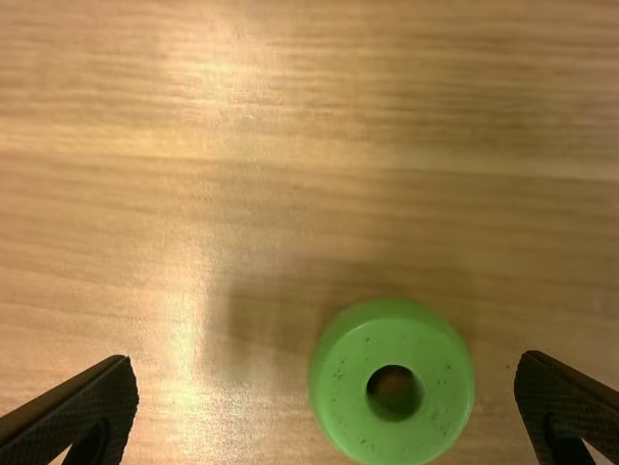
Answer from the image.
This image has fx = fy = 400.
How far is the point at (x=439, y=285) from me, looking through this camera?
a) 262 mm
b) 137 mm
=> b
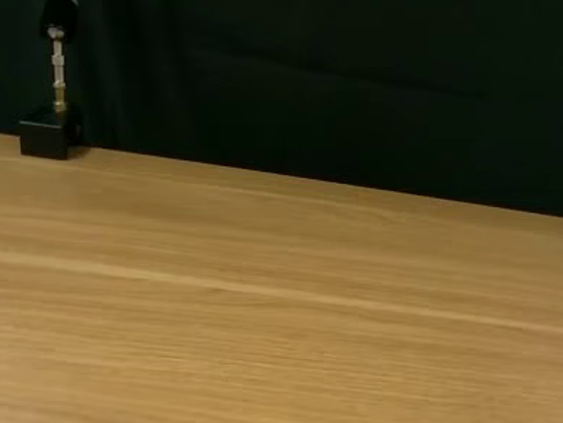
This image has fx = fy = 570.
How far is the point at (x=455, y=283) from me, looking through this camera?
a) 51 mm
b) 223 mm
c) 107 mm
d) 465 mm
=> d
